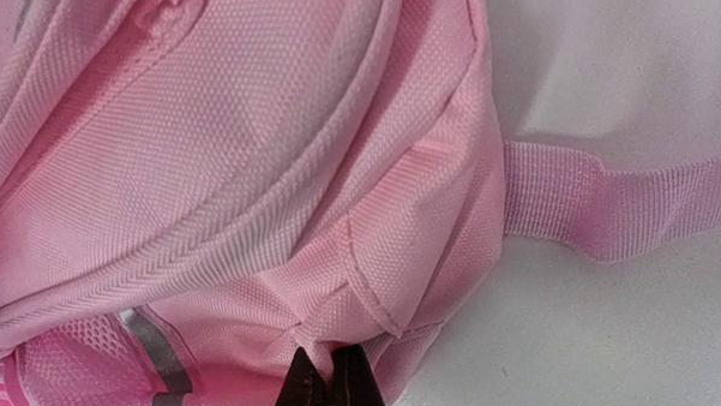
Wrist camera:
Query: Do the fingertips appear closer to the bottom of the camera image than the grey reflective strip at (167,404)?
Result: No.
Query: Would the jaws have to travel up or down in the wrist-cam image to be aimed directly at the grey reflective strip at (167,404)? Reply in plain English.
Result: Go down to aim at the grey reflective strip at (167,404).
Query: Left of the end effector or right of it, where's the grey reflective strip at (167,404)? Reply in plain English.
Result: Left, I think.
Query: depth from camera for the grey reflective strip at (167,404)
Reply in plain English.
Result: Estimated at 9.6 centimeters.
